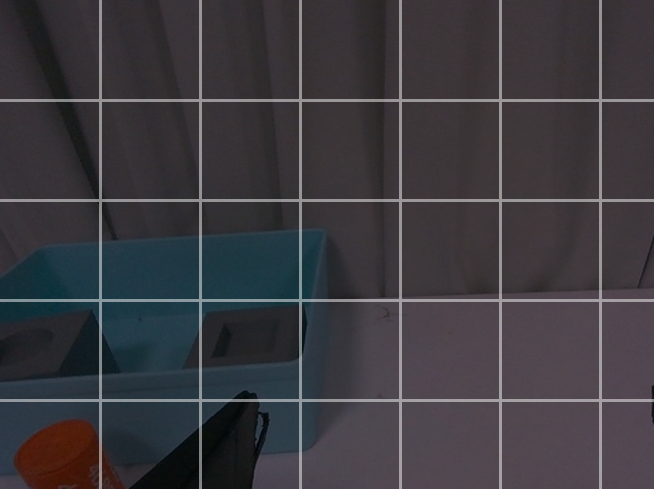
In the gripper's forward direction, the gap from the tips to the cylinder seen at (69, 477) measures 13.3 cm.
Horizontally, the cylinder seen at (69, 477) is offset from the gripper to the left.
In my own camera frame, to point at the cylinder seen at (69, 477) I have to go down.
